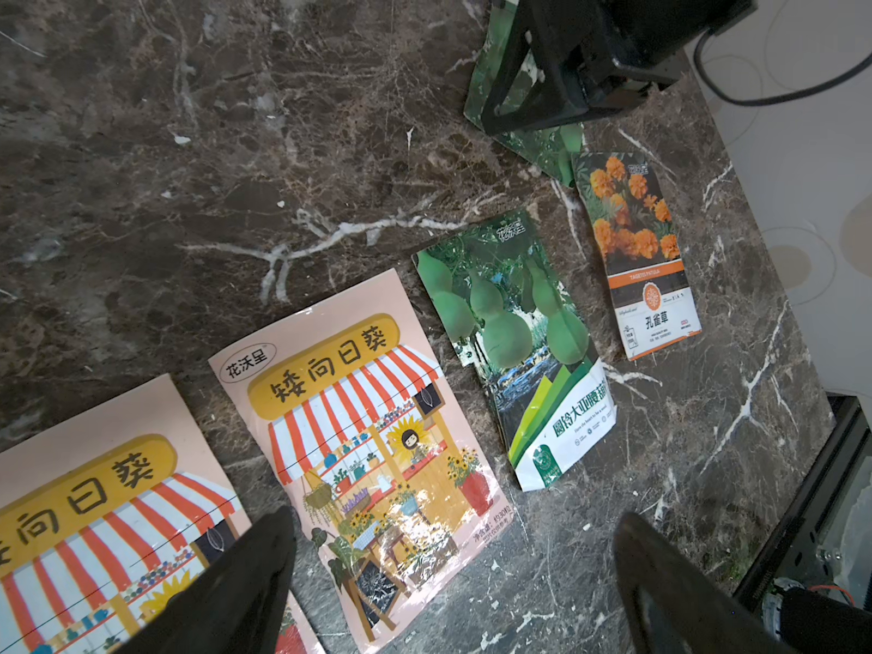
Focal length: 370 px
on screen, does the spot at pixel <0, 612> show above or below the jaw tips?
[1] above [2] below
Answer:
[2] below
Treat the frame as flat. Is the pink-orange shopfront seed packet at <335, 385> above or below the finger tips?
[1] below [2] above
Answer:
[2] above
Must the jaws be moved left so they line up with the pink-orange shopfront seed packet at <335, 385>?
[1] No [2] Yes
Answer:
[2] Yes
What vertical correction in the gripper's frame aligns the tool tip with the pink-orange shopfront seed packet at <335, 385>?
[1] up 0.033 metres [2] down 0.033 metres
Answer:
[2] down 0.033 metres
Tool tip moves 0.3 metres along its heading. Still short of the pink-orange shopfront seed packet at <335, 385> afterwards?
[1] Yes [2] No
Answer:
[2] No
